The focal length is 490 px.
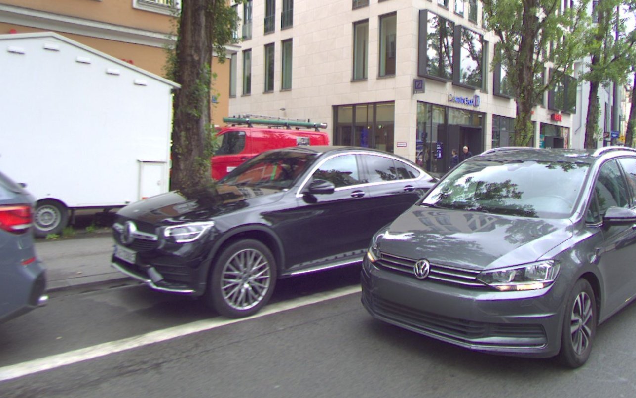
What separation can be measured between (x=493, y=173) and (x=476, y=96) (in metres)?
24.8

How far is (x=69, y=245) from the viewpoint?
7.21 m

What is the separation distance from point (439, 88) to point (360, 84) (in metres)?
4.13

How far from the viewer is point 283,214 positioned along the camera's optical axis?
4.88 m

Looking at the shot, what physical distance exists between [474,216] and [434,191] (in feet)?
2.94

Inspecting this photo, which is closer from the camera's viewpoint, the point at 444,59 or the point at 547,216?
the point at 547,216

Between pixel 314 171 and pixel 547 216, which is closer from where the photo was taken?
pixel 547 216

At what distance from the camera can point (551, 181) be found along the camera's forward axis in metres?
6.28

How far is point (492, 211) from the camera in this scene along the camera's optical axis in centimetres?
418

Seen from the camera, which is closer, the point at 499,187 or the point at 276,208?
the point at 276,208

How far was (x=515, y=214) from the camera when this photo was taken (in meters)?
4.09

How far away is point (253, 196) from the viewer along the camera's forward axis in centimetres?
469

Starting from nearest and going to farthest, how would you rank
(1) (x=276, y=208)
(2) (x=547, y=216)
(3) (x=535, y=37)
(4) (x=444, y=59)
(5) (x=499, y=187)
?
(2) (x=547, y=216), (1) (x=276, y=208), (5) (x=499, y=187), (3) (x=535, y=37), (4) (x=444, y=59)

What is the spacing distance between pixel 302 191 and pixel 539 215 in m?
2.21

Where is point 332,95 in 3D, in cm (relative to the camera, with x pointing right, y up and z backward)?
(86, 567, -2753)

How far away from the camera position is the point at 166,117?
8.72 meters

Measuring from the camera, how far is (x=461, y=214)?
13.8 ft

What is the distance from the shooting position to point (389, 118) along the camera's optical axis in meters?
37.3

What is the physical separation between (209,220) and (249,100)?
30314mm

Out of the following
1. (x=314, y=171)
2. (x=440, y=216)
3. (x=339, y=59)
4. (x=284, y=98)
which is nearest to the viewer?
(x=440, y=216)

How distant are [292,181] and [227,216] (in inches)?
39.9

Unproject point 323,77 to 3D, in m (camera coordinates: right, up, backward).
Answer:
(0.36, 6.80, -28.00)

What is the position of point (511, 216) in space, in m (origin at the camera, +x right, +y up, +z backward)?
(1.57, -0.13, -4.07)
